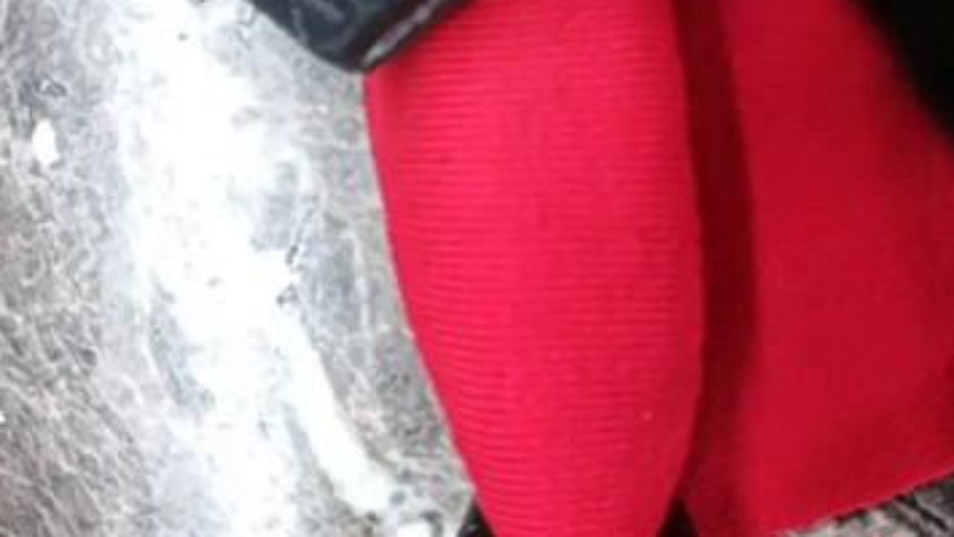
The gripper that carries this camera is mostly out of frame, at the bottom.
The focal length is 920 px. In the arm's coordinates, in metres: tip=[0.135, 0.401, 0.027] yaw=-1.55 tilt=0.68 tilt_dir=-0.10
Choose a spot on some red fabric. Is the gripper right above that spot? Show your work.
Red fabric: at (726, 310)
Going straight down, the gripper lands at: (576, 526)
Gap right in the image ≈ 0.015 m
Gap up in the image ≈ 0.020 m
Image right, in the arm's axes = (cos(yaw), sin(yaw)) = (cos(-1.55), sin(-1.55)) = (0.021, -1.000)
Image up, in the arm's axes = (-sin(yaw), cos(yaw)) = (1.000, 0.021)
Move = gap right · image right + gap up · image up = 0.015 · (0.021, -1.000) + 0.020 · (1.000, 0.021) = (0.020, -0.015) m
Target = tip + move = (0.135, 0.401) + (0.020, -0.015) = (0.155, 0.386) m
Distance to move = √(0.020² + (-0.015)²) = 0.025 m
Lined up (within 0.02 m)? 0.025 ≥ 0.02, so no
